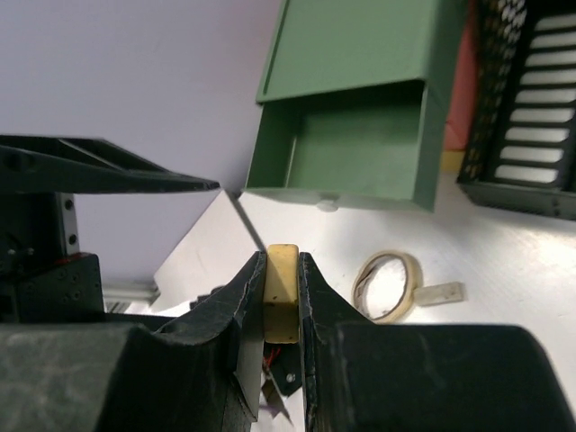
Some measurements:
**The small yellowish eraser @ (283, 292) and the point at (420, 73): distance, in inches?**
approx. 8.8 inches

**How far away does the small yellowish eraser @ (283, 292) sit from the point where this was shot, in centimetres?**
approx. 11.7 centimetres

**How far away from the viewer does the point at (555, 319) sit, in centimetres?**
approx. 35.5 centimetres

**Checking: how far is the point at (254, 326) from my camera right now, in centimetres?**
approx. 9.4 centimetres

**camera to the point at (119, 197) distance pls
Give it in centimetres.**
approx. 62.5 centimetres

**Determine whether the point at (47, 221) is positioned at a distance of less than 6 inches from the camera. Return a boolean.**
false

